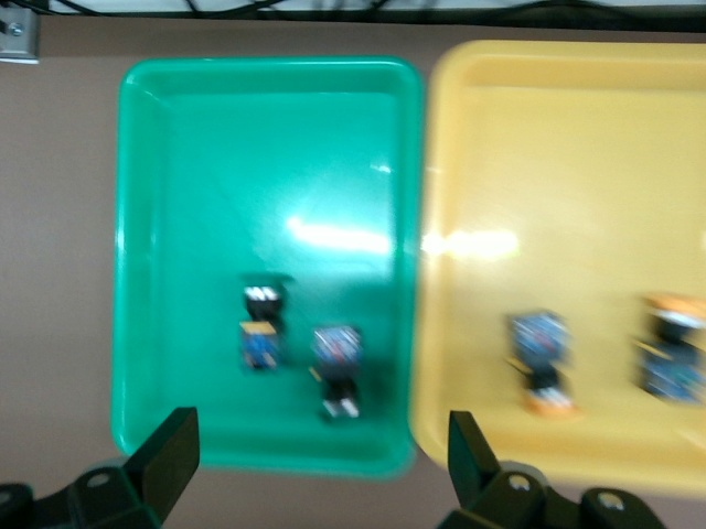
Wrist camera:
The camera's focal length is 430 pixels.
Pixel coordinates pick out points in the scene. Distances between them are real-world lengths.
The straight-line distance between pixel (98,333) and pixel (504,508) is 39.3 centimetres.
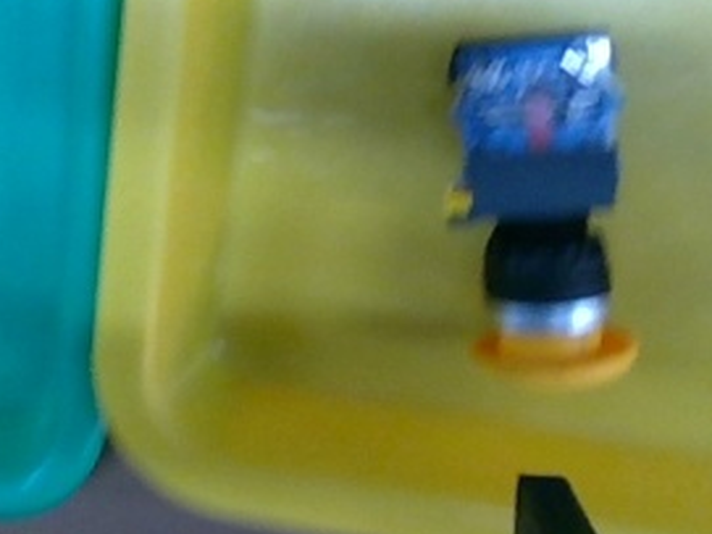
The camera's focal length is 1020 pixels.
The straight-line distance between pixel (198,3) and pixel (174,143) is 3.3 centimetres.
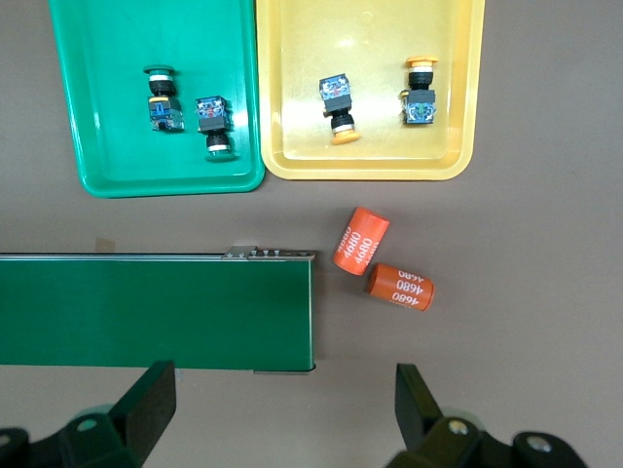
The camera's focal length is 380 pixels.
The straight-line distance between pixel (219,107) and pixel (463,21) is 31.4 centimetres.
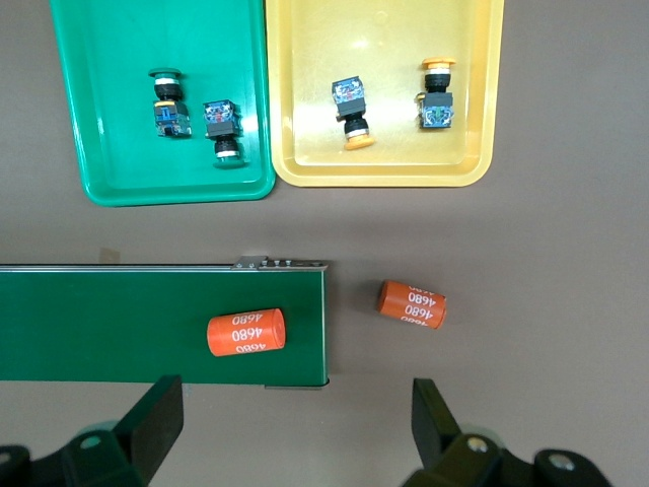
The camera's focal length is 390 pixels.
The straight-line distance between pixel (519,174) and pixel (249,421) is 51.6 centimetres.
